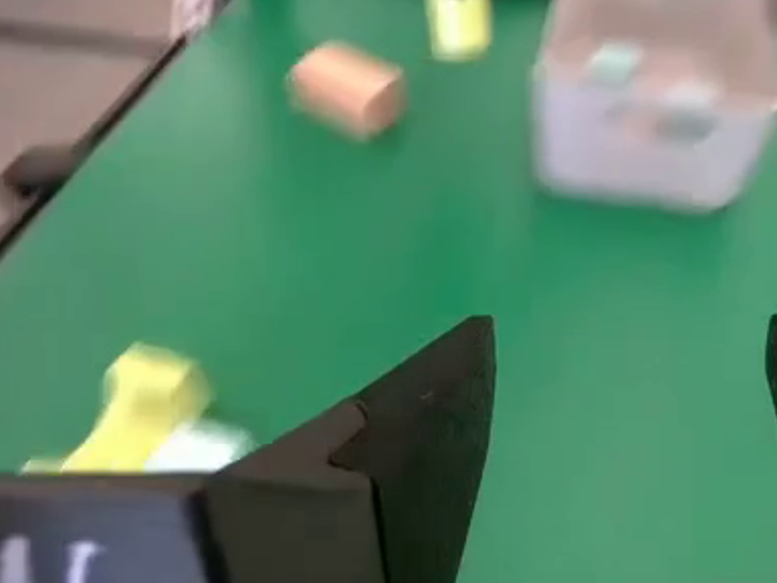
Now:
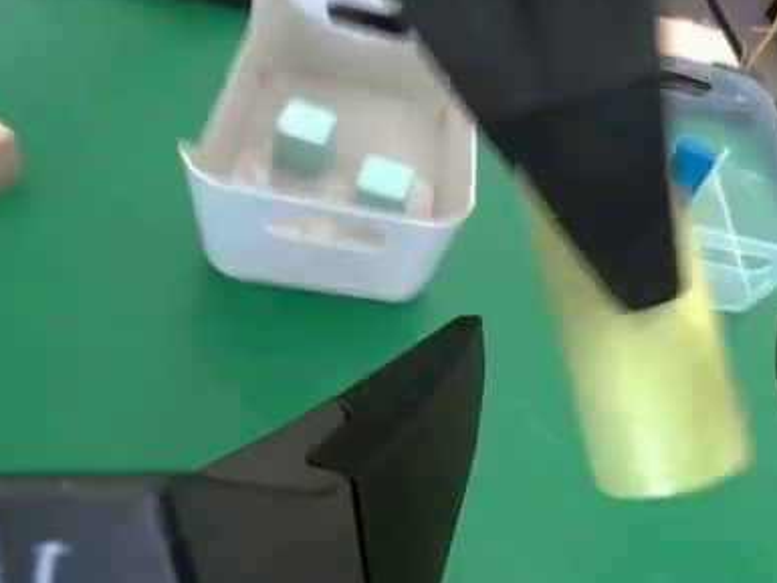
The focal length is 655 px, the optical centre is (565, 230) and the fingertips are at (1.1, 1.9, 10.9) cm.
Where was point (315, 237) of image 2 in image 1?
[643, 135]
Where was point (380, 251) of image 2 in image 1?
[703, 143]
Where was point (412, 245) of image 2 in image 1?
[736, 133]
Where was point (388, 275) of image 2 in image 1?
[707, 174]
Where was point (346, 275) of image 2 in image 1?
[668, 177]
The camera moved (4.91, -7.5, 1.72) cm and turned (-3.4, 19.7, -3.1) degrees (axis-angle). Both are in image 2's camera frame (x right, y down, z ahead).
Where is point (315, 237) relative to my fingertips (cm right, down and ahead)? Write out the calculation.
In image 1: (643, 135)
Lens distortion: small
With the camera's turn undone = (643, 135) rotated by (3.4, -19.7, 3.1) degrees = (421, 91)
Shift in y = 91 - 237 = -146 px
Pixels from centre = 91 - 230 = -139 px
Depth = (focal length * move down - pixels from centre * move ahead) / shift = (655 * (-7.5) - (-139) * 1.72) / (-146) = (-4912.5 - (-239.08)) / (-146) = -4673.42 / (-146) = 32.0 cm
Right of the camera = (x - centre x) * depth / focal length = (315 - 565) * 32.0 / 655 = -12.2 cm
Down from the camera = (y - centre y) * depth / focal length = (237 - 230) * 32.0 / 655 = 0.3 cm
Offset = (right, down, depth) - fingertips = (-12.2, 0.3, 32.0) - (1.1, 1.9, 10.9) = (-13.3, -1.6, 21.1) cm
Would the fingertips close on that exact spot? no
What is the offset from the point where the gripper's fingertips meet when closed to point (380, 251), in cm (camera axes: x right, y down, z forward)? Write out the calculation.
In image 1: (703, 143)
Lens distortion: small
With the camera's turn undone = (703, 143) rotated by (3.4, -19.7, 3.1) degrees = (481, 106)
Shift in y = 106 - 251 = -145 px
Pixels from centre = 106 - 230 = -124 px
Depth = (focal length * move down - pixels from centre * move ahead) / shift = (655 * (-7.5) - (-124) * 1.72) / (-145) = (-4912.5 - (-213.28)) / (-145) = -4699.22 / (-145) = 32.4 cm
Right of the camera = (x - centre x) * depth / focal length = (380 - 565) * 32.4 / 655 = -9.2 cm
Down from the camera = (y - centre y) * depth / focal length = (251 - 230) * 32.4 / 655 = 1.0 cm
Offset = (right, down, depth) - fingertips = (-9.2, 1.0, 32.4) - (1.1, 1.9, 10.9) = (-10.3, -0.9, 21.5) cm
Would the fingertips close on that exact spot? no
